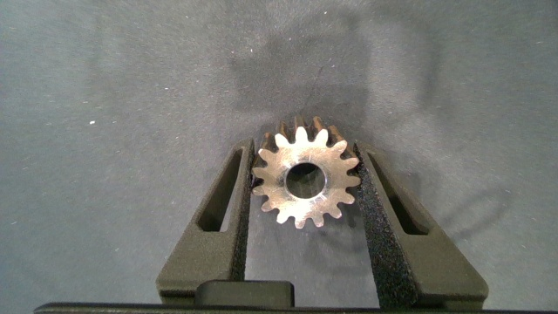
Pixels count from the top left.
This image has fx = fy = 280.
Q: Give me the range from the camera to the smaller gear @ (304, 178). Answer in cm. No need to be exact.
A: 13 centimeters
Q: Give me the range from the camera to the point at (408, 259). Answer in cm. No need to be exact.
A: 7 centimeters
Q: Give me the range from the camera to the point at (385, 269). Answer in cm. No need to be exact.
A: 8 centimeters
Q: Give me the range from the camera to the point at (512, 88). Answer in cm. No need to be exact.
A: 13 centimeters
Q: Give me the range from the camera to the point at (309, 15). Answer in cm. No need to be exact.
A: 12 centimeters
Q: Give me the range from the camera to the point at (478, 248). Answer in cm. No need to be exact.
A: 16 centimeters
